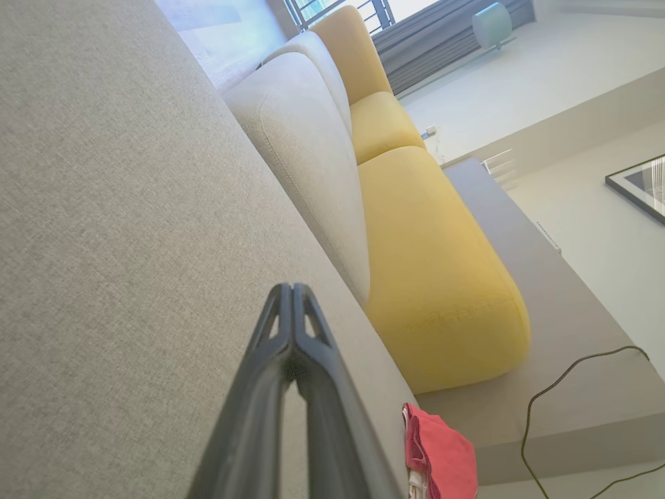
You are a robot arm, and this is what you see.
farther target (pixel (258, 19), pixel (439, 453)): pixel (258, 19)
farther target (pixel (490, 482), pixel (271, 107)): pixel (490, 482)
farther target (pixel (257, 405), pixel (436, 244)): pixel (436, 244)
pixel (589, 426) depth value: 785 millimeters
